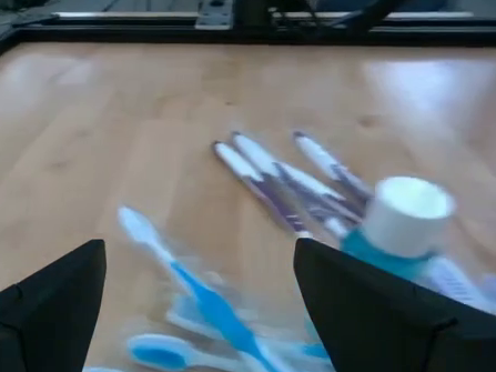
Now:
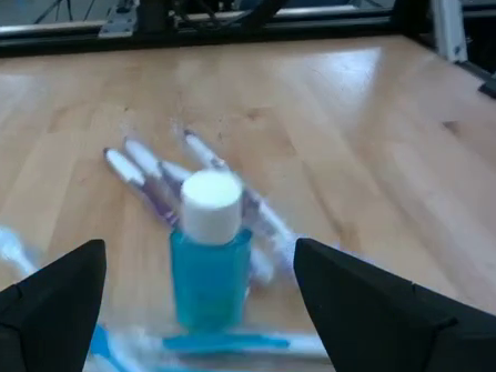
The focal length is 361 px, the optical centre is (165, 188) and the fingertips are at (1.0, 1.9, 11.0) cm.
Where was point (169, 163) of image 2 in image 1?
[284, 163]
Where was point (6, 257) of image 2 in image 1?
[139, 239]
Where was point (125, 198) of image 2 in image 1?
[241, 193]
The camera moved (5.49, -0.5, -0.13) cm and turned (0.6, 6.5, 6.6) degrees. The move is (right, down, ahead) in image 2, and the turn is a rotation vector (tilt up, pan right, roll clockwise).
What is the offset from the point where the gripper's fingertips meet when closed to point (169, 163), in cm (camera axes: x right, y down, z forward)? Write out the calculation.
In image 1: (284, 163)
Lens distortion: small
Corrected for the turn = (284, 163) rotated by (-0.6, -6.5, -6.6) degrees = (237, 157)
Parallax in x = 237 - 169 = 68 px
Pixels from centre = 237 - 165 = 72 px
Depth = (focal length * move right - pixels from centre * move ahead) / parallax = (361 * 5.49 - 72 * (-0.13)) / 68 = (1981.89 - (-9.36)) / 68 = 1991.25 / 68 = 29.3 cm
Right of the camera = (x - centre x) * depth / focal length = (169 - 165) * 29.3 / 361 = 0.3 cm
Down from the camera = (y - centre y) * depth / focal length = (163 - 188) * 29.3 / 361 = -2.0 cm
Offset = (right, down, depth) - fingertips = (0.3, -2.0, 29.3) - (1.0, 1.9, 11.0) = (-0.7, -3.9, 18.3) cm
Between the fingers? no
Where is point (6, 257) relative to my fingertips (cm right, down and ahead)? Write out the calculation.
In image 1: (139, 239)
Lens distortion: small
Corrected for the turn = (139, 239) rotated by (-0.6, -6.5, -6.6) degrees = (104, 249)
Parallax in x = 104 - 6 = 98 px
Pixels from centre = 104 - 165 = -61 px
Depth = (focal length * move right - pixels from centre * move ahead) / parallax = (361 * 5.49 - (-61) * (-0.13)) / 98 = (1981.89 - 7.93) / 98 = 1973.96 / 98 = 20.1 cm
Right of the camera = (x - centre x) * depth / focal length = (6 - 165) * 20.1 / 361 = -8.9 cm
Down from the camera = (y - centre y) * depth / focal length = (257 - 188) * 20.1 / 361 = 3.8 cm
Offset = (right, down, depth) - fingertips = (-8.9, 3.8, 20.1) - (1.0, 1.9, 11.0) = (-9.9, 1.9, 9.1) cm
Between the fingers? no
